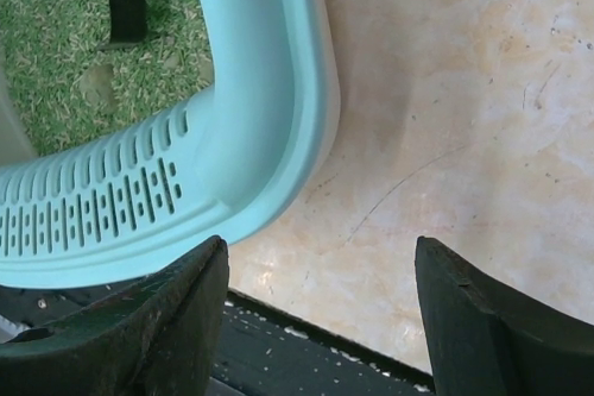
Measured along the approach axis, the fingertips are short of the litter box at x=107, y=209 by 7.5 centimeters.
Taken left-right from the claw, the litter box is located 12.4 centimeters to the left.
